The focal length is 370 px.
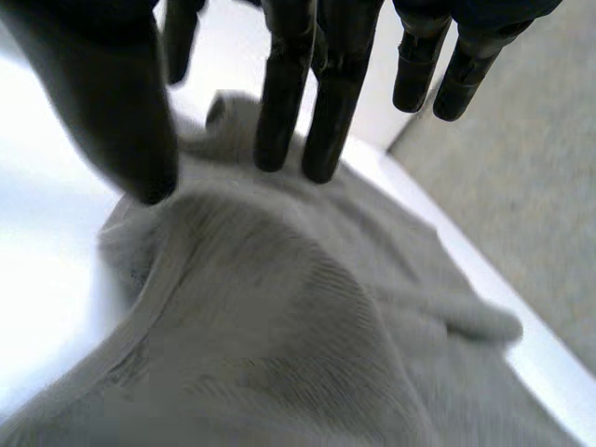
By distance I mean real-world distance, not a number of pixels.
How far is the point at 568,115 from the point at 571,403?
46.7cm

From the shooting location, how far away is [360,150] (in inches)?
31.12

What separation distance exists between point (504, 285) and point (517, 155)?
0.246 m

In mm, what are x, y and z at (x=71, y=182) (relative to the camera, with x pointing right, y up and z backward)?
(-175, 30, -285)

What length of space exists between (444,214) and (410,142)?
0.230 m

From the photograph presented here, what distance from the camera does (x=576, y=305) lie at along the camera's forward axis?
0.537 metres

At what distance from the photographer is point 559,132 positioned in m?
0.620

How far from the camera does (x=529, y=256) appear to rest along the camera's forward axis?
60.9 cm

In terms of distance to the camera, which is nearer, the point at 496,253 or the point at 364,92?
the point at 496,253

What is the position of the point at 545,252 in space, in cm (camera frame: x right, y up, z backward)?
(40.7, -5.3, -59.0)

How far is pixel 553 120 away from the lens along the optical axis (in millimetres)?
634

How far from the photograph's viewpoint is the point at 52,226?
0.244 meters

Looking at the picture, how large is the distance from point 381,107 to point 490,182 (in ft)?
0.997

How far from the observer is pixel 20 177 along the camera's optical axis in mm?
269

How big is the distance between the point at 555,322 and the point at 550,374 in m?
0.164

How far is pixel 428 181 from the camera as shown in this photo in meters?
0.827

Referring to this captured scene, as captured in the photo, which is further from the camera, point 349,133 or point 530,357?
point 349,133

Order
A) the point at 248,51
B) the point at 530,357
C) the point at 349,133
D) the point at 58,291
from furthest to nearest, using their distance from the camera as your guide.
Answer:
the point at 349,133
the point at 248,51
the point at 530,357
the point at 58,291

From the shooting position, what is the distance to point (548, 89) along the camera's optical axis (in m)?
0.655

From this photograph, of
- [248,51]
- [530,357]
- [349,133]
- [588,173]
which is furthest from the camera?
[349,133]

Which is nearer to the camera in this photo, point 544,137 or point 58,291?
point 58,291

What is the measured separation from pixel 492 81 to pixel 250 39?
50.3 centimetres

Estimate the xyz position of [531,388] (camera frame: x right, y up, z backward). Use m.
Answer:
(0.239, -0.170, -0.367)
